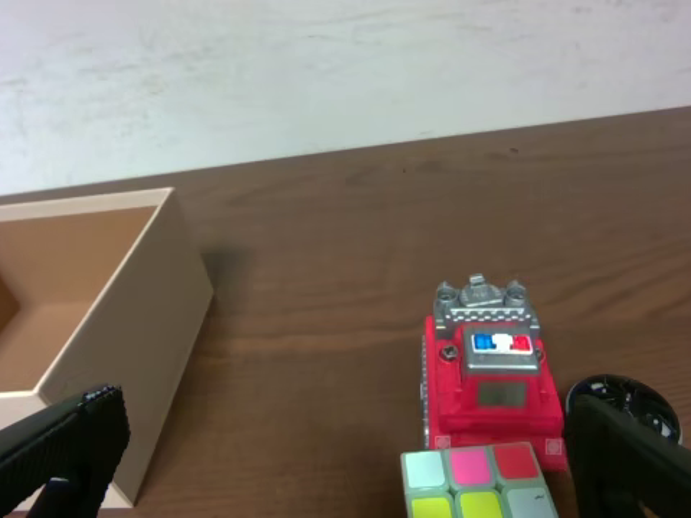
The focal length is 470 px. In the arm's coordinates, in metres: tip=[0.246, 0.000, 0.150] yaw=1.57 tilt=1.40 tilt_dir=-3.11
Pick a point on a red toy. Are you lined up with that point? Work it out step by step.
Red toy: at (491, 402)
Going straight down, the gripper lands: below the picture
Offset right in the picture ≈ 0.051 m
Offset up in the picture ≈ 0.084 m
Picture right, in the arm's axes = (cos(yaw), sin(yaw)) = (cos(1.57), sin(1.57)) = (0.001, 1.000)
Picture up, in the arm's axes = (-sin(yaw), cos(yaw)) = (-1.000, 0.001)
Move = offset right · picture right + offset up · picture up = 0.051 · (0.001, 1.000) + 0.084 · (-1.000, 0.001) = (-0.084, 0.051) m
New position = tip + move = (0.246, 0.000) + (-0.084, 0.051) = (0.162, 0.051) m
Distance to move = √((-0.084)² + 0.051²) = 0.098 m
Lined up (within 0.02 m)? 0.098 ≥ 0.02, so no
